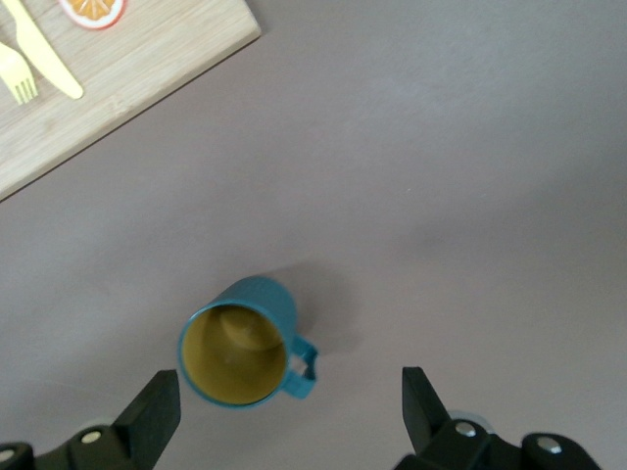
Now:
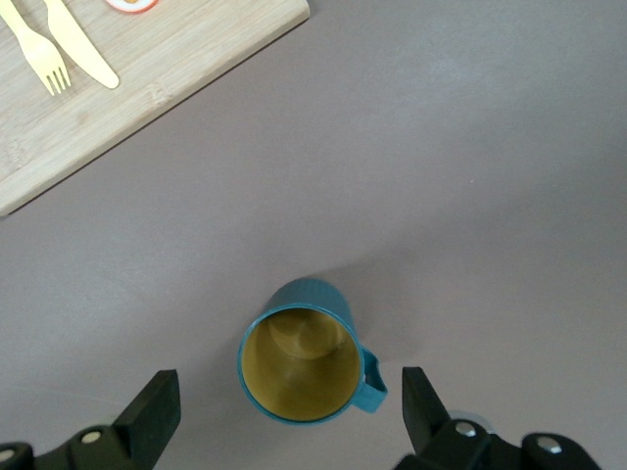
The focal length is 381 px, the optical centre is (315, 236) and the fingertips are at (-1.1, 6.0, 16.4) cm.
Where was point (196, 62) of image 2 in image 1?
[154, 76]
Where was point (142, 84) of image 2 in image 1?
[105, 95]
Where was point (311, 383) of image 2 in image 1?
[247, 371]
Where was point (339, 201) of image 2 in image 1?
[287, 206]
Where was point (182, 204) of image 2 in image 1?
[143, 206]
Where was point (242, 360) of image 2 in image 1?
[183, 349]
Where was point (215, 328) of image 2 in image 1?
[172, 320]
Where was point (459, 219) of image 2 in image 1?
[398, 225]
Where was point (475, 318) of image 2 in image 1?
[412, 315]
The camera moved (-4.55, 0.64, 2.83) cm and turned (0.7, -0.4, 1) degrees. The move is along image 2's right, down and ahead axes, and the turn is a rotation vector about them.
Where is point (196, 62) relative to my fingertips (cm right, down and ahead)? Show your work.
Match in image 1: (154, 76)
Lens distortion: small
With the camera's turn undone = (154, 76) rotated by (-0.7, 0.4, -1) degrees = (155, 85)
Parallax in x = 155 - 196 = -41 px
Pixels from centre = 155 - 315 = -160 px
Depth = (focal length * move right - pixels from centre * move ahead) / parallax = (381 * (-4.55) - (-160) * 2.83) / (-41) = (-1733.55 - (-452.8)) / (-41) = -1280.75 / (-41) = 31.2 cm
Right of the camera ~ -9.9 cm
Down from the camera ~ -14.5 cm
Offset = (right, down, depth) - fingertips = (-9.9, -14.5, 31.2) - (-1.1, 6.0, 16.4) = (-8.8, -20.5, 14.8) cm
Between the fingers? no
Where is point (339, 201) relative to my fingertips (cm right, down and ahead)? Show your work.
Match in image 1: (287, 206)
Lens distortion: small
With the camera's turn undone = (287, 206) rotated by (-0.7, 0.4, -1) degrees = (289, 211)
Parallax in x = 289 - 339 = -50 px
Pixels from centre = 289 - 315 = -26 px
Depth = (focal length * move right - pixels from centre * move ahead) / parallax = (381 * (-4.55) - (-26) * 2.83) / (-50) = (-1733.55 - (-73.58)) / (-50) = -1659.97 / (-50) = 33.2 cm
Right of the camera = (x - centre x) * depth / focal length = (339 - 315) * 33.2 / 381 = 2.1 cm
Down from the camera = (y - centre y) * depth / focal length = (201 - 236) * 33.2 / 381 = -3.0 cm
Offset = (right, down, depth) - fingertips = (2.1, -3.0, 33.2) - (-1.1, 6.0, 16.4) = (3.2, -9.0, 16.8) cm
Between the fingers? no
